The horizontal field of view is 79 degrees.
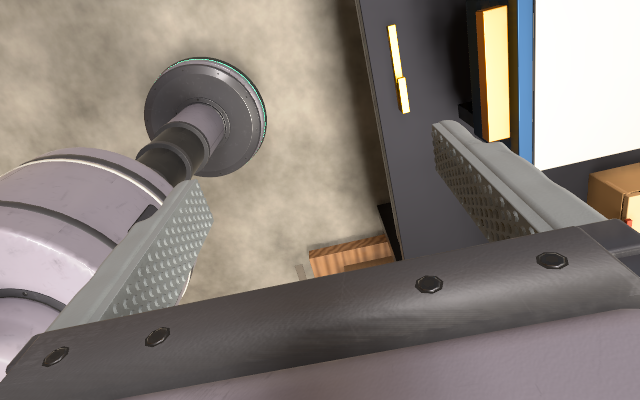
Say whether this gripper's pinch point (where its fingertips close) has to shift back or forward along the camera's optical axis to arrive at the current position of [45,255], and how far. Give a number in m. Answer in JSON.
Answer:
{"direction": "forward", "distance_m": 0.243}

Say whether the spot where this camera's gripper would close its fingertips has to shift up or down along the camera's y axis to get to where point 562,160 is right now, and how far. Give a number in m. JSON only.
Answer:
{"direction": "up", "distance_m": 0.045}

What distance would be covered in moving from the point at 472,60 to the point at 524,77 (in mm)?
155

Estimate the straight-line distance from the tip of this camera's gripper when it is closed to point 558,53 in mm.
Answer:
468

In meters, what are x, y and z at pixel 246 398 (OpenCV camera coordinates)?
(-0.010, 0.028, 0.055)

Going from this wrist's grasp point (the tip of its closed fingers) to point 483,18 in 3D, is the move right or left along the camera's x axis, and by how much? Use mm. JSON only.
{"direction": "right", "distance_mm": 211}

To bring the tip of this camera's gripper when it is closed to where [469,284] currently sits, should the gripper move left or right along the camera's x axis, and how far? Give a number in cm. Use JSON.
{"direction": "right", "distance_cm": 2.7}

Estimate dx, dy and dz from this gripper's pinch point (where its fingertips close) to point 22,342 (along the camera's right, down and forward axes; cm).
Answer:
(-31.2, 16.2, 22.5)

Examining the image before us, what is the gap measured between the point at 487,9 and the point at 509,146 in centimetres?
19.6

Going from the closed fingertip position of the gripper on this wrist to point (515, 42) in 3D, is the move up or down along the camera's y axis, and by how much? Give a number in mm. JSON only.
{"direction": "up", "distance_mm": 188}

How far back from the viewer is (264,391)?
0.181ft

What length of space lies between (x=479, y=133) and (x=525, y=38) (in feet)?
0.725

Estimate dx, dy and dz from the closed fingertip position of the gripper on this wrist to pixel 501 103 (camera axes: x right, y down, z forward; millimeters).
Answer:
(257, -124, 364)

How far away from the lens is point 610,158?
0.888 metres

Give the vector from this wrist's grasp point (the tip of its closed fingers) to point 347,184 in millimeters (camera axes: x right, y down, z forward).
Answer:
(128, -59, 1610)

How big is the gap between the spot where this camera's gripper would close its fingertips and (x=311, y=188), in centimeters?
161.4

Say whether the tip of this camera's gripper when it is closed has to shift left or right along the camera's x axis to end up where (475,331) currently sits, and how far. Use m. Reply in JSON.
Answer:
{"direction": "right", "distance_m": 0.025}

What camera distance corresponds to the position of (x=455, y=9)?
0.741 m

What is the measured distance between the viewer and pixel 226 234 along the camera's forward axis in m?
1.893

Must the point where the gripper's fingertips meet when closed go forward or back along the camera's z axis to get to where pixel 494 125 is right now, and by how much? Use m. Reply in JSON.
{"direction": "forward", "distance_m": 0.378}
